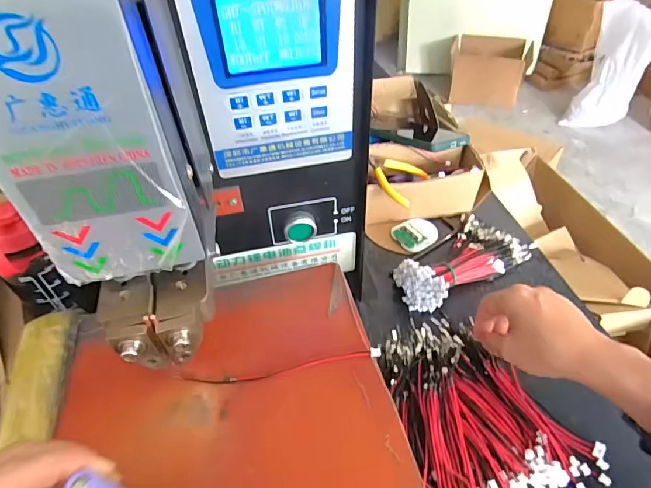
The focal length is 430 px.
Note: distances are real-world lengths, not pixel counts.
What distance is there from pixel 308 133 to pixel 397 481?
0.24m

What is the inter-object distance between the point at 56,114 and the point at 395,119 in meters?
0.61

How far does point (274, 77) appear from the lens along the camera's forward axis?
0.949 feet

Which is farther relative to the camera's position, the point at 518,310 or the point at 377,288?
the point at 377,288

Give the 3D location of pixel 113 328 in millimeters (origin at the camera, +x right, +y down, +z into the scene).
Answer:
(-109, 43, 218)

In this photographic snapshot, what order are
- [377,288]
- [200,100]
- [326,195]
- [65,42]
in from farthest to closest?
[377,288]
[326,195]
[200,100]
[65,42]

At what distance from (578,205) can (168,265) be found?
3.779ft

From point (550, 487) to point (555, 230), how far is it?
0.91 metres

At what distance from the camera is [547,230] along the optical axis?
115.7 centimetres

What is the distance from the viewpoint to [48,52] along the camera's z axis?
14.1 cm

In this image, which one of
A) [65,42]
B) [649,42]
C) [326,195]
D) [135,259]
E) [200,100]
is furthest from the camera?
[649,42]

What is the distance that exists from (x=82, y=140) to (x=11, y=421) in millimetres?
228

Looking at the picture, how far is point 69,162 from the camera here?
0.554ft

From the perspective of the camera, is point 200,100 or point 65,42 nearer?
point 65,42

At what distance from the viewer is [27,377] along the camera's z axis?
30.1 cm

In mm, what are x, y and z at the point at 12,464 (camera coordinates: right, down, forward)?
(-134, 95, 183)

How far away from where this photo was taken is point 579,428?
0.39 metres

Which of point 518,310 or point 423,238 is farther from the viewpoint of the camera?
point 423,238

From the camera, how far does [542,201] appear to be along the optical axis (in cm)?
117.2

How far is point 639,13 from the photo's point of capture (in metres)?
2.08

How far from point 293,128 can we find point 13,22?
0.651ft

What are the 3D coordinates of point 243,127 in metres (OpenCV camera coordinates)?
(-0.059, -0.084, 0.307)

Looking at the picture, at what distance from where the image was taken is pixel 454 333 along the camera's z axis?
46.2 centimetres
